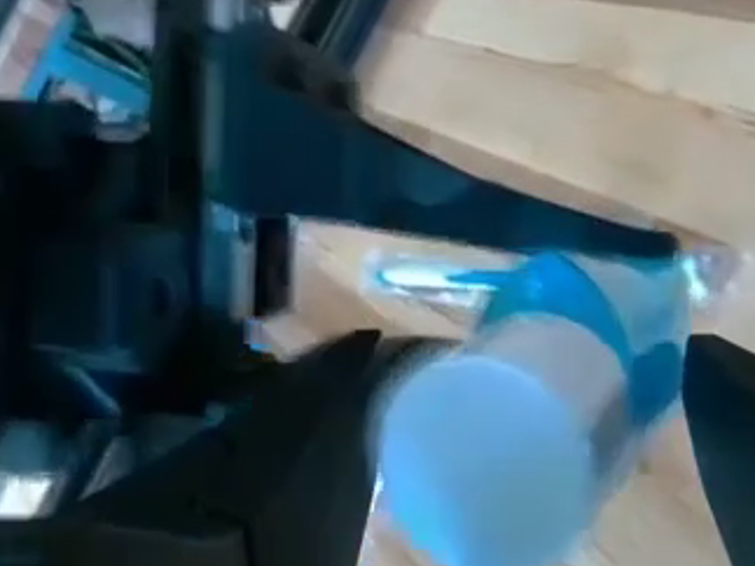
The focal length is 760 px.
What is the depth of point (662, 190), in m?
0.31
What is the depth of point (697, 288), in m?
0.28
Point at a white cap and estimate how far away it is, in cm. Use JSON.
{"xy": [492, 454], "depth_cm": 7.1}
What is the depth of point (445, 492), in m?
0.07
